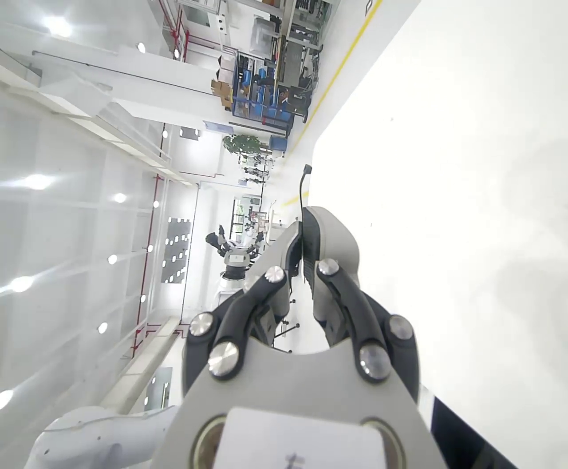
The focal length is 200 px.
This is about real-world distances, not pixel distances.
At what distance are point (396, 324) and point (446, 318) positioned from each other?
0.227 m

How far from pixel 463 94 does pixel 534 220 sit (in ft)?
0.568

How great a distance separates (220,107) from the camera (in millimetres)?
4087

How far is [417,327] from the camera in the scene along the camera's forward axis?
0.268 metres

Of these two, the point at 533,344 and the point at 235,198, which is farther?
the point at 235,198

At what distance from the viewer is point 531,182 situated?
0.175 m

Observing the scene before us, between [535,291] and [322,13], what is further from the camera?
[322,13]

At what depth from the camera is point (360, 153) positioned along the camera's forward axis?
1.562ft

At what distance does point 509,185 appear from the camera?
19.0cm

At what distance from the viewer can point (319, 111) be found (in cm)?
312.9

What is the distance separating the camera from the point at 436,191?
265 millimetres

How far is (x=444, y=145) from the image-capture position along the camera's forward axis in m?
0.263

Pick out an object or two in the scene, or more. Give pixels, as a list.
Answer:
- thin black plastic zip tie (301,195)

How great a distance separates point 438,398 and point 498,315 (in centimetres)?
12.8

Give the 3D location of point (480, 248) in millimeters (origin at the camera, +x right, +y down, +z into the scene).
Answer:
(188, 30, 208)

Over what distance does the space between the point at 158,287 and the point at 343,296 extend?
26.061 ft

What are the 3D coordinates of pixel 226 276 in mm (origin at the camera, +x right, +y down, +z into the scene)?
(-226, 173, 594)

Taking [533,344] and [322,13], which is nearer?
[533,344]
